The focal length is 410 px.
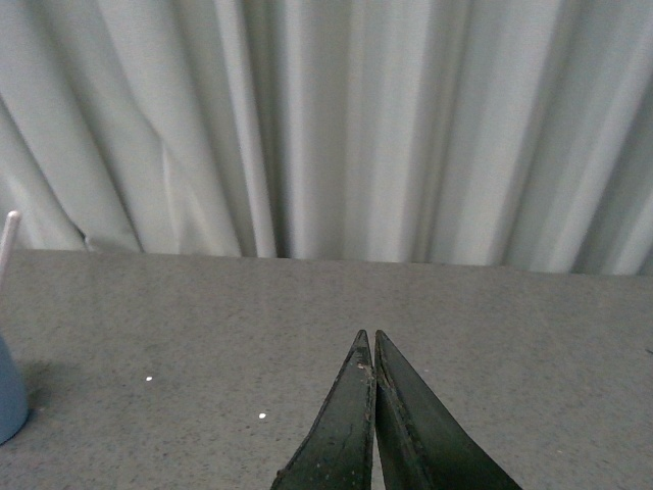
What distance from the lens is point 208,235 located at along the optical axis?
602 mm

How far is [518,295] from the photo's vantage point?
0.55 metres

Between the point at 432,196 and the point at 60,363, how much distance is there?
0.51 meters

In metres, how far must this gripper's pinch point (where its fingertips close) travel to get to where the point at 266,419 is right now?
0.32

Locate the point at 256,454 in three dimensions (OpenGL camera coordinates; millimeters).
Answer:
(-62, -181, -356)

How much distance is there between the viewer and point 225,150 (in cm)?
55.1

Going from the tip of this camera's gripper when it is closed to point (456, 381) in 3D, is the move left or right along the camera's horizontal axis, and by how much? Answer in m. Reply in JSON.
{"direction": "right", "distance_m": 0.129}

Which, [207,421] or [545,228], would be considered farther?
[545,228]

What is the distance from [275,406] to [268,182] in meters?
0.30

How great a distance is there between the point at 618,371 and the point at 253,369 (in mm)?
398

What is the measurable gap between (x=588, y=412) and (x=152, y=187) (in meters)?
0.60

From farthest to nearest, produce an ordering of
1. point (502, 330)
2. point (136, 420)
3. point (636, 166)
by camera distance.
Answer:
point (636, 166) > point (502, 330) > point (136, 420)

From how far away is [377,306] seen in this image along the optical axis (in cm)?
52.8

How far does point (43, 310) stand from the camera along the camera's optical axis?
0.51 meters

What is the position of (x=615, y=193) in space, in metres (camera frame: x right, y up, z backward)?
(0.422, 0.083, -0.588)

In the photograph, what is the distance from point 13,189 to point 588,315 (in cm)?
81.5

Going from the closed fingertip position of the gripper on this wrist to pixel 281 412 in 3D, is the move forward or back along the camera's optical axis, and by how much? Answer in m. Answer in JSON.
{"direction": "forward", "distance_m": 0.292}

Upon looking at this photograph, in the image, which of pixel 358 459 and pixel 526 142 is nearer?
pixel 358 459

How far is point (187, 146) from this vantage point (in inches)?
20.00

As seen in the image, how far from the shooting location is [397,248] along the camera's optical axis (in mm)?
601

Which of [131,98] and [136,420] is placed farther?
[131,98]

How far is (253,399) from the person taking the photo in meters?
0.41

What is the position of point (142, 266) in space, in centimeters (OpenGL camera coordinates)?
(-27.2, -2.5, -59.6)

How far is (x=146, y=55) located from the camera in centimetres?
43.9

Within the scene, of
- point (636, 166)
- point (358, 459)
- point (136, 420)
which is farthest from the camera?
point (636, 166)

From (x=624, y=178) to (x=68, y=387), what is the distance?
74.3 centimetres

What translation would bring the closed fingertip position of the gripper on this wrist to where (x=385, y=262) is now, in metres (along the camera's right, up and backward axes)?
(0.081, 0.003, -0.518)
